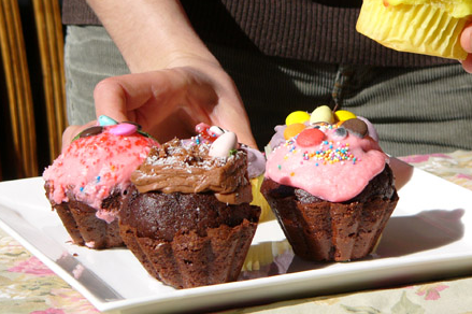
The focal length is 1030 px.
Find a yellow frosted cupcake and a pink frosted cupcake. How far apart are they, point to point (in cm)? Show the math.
Yellow frosted cupcake: at (422, 2), depth ≈ 54.4 cm
Pink frosted cupcake: at (329, 185), depth ≈ 54.0 cm
Offset in the image plane ≈ 10.8 cm
Depth offset = 54.4 - 54.0 = 0.4 cm
Distance = √(offset in the image plane² + depth offset²) = √(10.8² + 0.4²) = 10.8 cm
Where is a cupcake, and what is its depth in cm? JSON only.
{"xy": [190, 211], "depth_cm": 50.2}
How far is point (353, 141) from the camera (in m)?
0.555
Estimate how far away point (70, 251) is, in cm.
56.0
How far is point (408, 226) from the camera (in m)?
0.579
